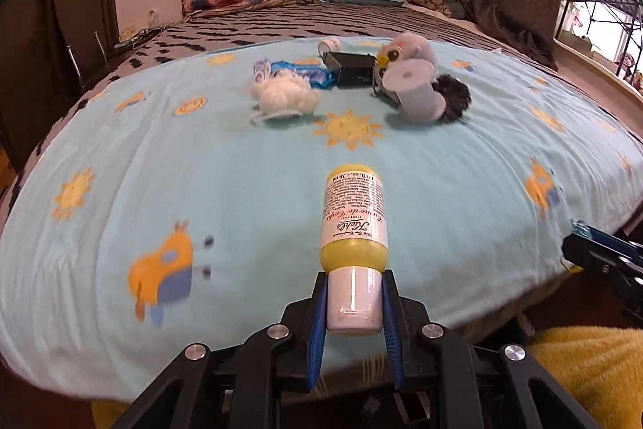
**Question:** To focus on the white spool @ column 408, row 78 instead of the small yellow bottle @ column 354, row 226, should a photographer set the lens farther or nearer? Format: JSON
**Answer:** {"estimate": "farther"}

**Question:** If someone wrongly assumed the white spool and the small yellow bottle @ column 354, row 226 were equally far from the camera, would they underestimate or overestimate how big the small yellow bottle @ column 354, row 226 is compared with the white spool? Format: JSON
**Answer:** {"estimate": "overestimate"}

